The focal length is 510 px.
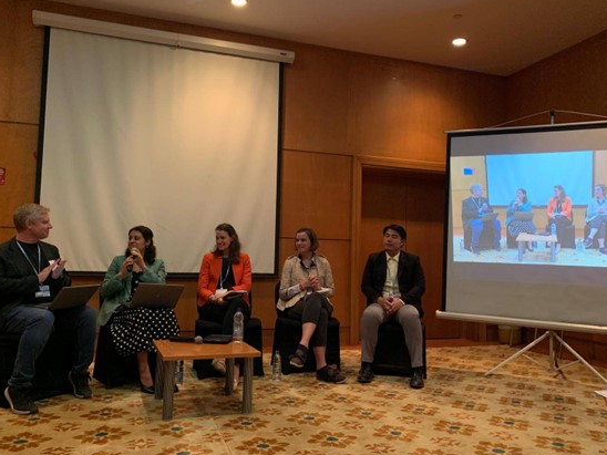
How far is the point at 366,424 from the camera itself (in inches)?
109

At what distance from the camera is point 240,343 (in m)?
3.10

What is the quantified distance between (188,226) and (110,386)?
173cm

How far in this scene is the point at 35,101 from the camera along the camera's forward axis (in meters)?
4.32

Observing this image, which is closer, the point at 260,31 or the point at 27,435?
the point at 27,435

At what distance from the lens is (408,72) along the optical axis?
18.3 ft

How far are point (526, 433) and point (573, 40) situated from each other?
13.1 feet

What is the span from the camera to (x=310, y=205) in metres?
5.10

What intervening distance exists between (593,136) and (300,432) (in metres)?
2.96

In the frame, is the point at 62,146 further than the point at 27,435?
Yes

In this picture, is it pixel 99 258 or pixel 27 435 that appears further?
pixel 99 258

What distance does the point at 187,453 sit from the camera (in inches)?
91.0

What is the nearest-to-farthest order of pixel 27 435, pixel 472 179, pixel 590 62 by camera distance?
pixel 27 435 < pixel 472 179 < pixel 590 62

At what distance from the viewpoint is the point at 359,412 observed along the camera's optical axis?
2.98 meters

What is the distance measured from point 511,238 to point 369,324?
50.8 inches

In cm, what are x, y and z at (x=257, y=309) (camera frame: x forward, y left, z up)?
(484, 44, -78)

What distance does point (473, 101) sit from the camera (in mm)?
5834

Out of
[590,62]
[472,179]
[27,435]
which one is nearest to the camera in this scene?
[27,435]

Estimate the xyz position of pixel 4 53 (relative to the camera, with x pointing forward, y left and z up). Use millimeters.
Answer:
(4247, 2527, 1472)

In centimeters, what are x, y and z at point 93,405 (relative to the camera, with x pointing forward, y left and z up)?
(296, 123, -104)

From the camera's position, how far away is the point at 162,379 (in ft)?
10.3

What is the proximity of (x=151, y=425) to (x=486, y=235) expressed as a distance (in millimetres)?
2806

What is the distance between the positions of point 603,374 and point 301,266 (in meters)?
2.61
